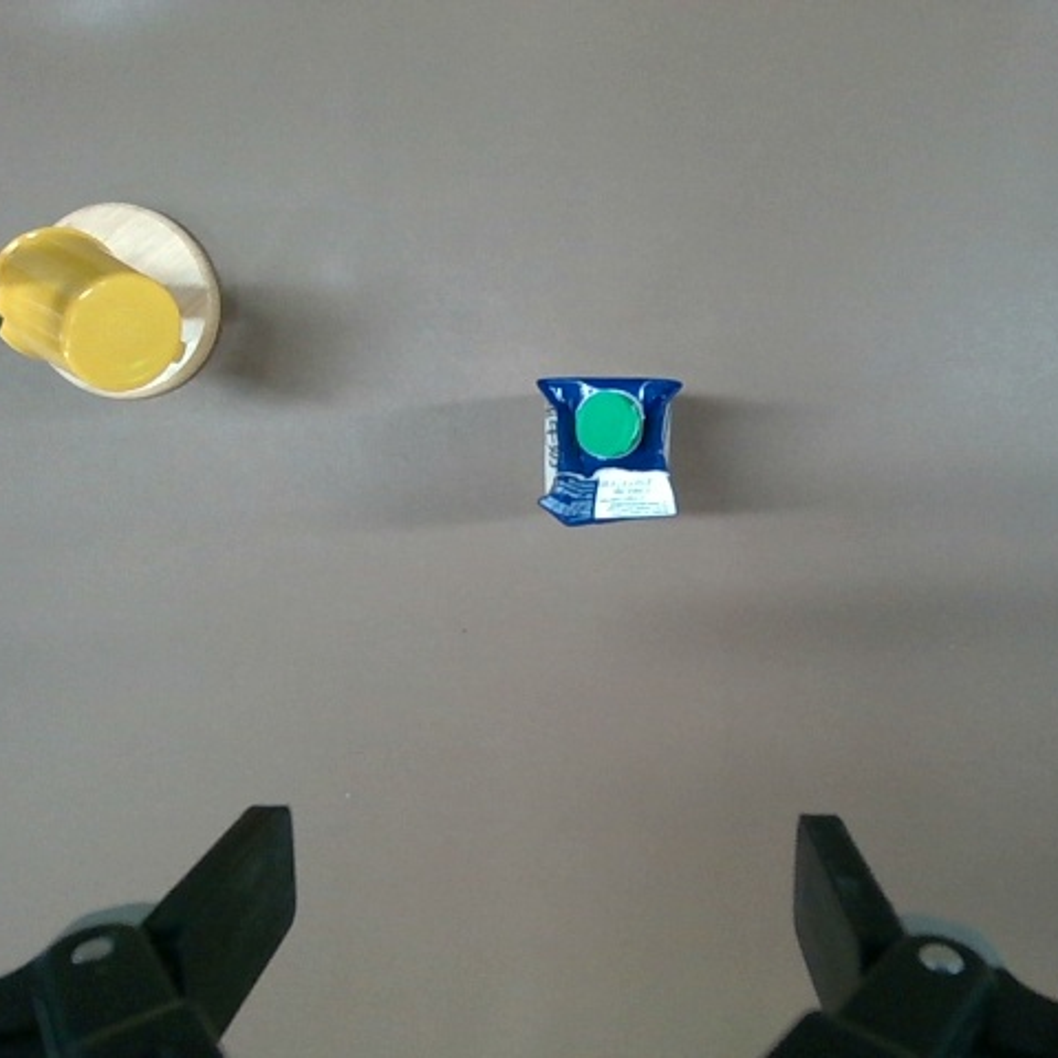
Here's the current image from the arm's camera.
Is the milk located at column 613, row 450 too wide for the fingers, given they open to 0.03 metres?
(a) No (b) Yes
b
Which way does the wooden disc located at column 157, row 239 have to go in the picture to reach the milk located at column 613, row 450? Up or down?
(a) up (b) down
b
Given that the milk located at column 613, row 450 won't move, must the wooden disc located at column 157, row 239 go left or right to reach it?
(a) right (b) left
a
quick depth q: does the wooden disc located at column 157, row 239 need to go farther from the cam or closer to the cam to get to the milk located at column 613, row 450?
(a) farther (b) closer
b
